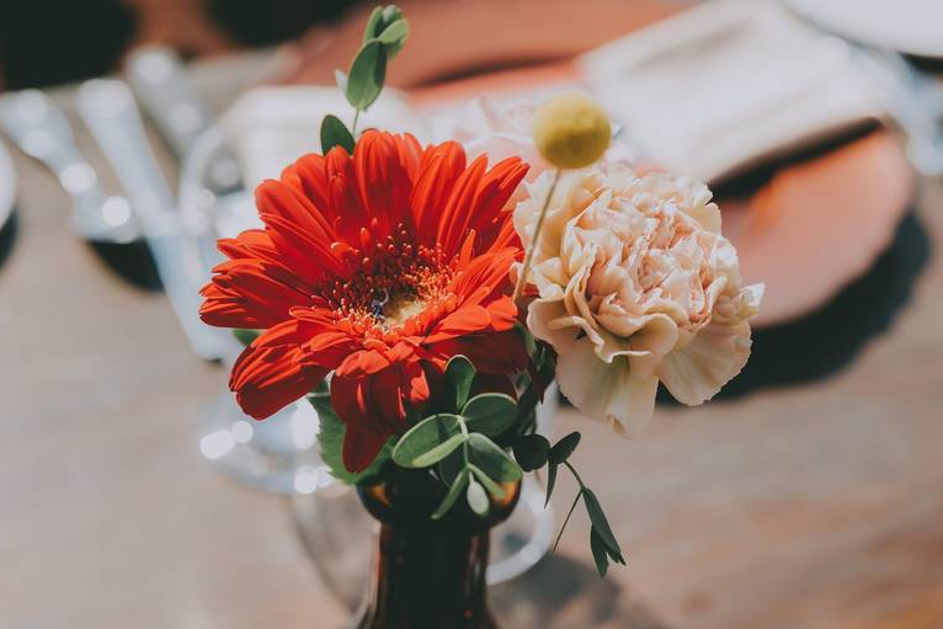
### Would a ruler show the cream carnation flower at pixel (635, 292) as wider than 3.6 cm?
Yep.

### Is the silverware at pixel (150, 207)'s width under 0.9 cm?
Nope.

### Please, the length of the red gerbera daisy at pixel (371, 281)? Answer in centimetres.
10.7

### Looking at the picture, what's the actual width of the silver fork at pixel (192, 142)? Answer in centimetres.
2.6

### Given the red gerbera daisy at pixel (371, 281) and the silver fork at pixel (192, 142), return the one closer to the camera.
red gerbera daisy

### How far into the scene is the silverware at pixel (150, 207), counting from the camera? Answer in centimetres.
94.1

